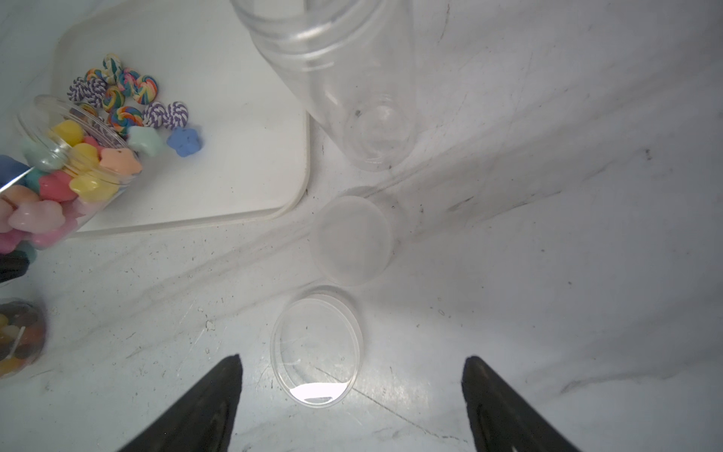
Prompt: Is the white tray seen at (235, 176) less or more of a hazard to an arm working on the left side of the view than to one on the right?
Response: more

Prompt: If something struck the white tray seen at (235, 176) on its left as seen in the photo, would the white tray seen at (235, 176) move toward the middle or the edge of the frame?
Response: the middle

